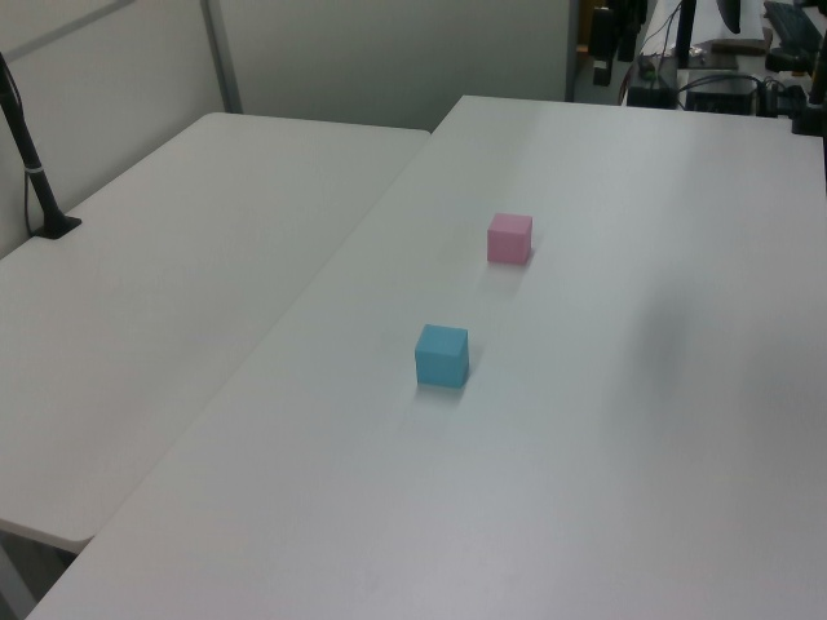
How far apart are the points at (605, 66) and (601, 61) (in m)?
0.008
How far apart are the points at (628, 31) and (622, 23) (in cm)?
8.4
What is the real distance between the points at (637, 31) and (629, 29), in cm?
1.1
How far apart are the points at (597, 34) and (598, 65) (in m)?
0.047
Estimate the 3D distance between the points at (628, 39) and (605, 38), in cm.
12.2
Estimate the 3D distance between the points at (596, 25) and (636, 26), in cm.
11.0
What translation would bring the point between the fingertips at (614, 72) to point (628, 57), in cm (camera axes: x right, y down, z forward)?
2.6, -2.8, 2.2
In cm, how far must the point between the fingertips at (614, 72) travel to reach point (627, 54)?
4.5
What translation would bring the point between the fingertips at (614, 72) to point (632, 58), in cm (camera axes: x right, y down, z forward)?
3.0, -2.6, 2.1
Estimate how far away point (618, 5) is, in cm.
98.3
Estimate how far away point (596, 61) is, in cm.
101.9
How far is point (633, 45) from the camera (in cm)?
108.4
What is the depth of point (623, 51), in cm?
109.5
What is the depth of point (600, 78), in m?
1.031
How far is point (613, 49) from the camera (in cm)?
100.5
